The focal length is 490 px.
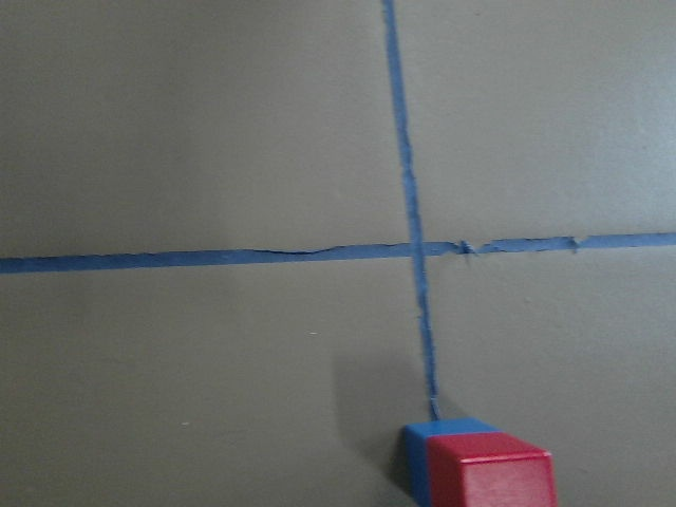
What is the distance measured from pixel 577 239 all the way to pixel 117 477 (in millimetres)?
359

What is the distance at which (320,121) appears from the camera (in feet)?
1.158

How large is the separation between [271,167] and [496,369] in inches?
8.42

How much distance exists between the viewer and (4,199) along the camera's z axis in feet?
1.029

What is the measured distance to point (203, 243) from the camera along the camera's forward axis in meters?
0.329

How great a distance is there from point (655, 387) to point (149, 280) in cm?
37.4

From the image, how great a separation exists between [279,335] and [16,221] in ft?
0.601

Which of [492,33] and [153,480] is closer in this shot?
[153,480]

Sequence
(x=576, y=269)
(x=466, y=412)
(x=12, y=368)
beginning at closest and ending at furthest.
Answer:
(x=12, y=368) < (x=466, y=412) < (x=576, y=269)

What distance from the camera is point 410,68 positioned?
370 mm

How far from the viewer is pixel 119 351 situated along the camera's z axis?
1.025 feet

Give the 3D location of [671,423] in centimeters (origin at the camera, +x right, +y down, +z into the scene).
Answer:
(24.9, 12.5, 36.6)

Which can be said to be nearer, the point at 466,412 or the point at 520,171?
the point at 466,412

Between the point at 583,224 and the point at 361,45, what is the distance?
0.708 ft

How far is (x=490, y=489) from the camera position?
24.9 cm

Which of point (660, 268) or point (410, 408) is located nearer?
point (410, 408)

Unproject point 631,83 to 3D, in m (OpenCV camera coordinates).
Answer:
(0.239, -0.141, 0.400)

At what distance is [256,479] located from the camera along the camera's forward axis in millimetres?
315

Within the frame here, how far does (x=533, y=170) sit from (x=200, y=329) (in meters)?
0.270

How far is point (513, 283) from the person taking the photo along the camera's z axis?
14.20 inches

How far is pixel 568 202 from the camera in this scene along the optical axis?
37.7cm

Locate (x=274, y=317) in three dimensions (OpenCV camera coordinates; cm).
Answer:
(-4.3, 4.1, 33.0)

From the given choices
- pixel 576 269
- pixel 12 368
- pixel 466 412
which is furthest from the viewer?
pixel 576 269
